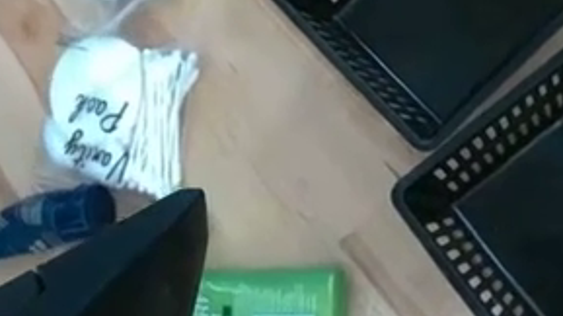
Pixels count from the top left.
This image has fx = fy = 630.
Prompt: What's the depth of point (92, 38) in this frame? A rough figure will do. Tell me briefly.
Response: Estimated at 37 centimetres.

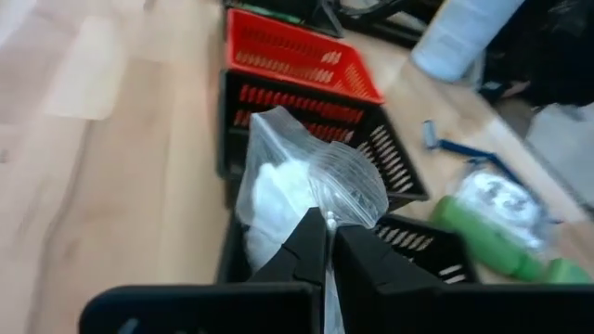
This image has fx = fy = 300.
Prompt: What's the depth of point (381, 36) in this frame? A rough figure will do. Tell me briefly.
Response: Estimated at 59 centimetres.

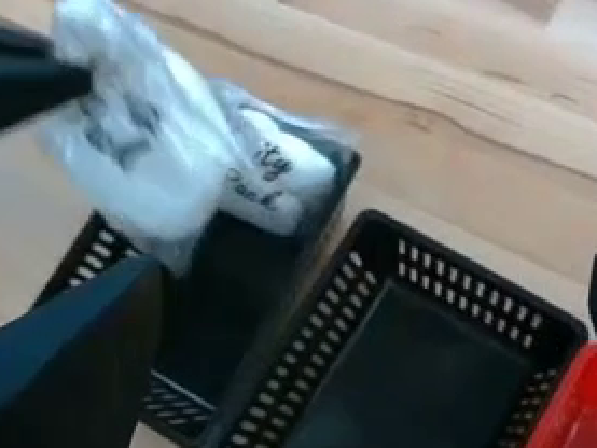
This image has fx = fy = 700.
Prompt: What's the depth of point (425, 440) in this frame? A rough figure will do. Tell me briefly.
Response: Estimated at 34 centimetres.

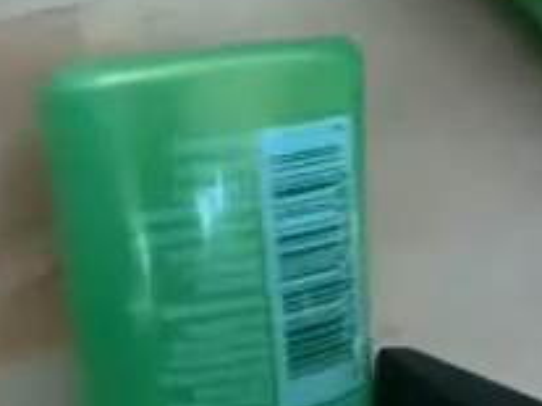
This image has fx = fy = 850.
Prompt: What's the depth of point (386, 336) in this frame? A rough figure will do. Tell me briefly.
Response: Estimated at 13 centimetres.

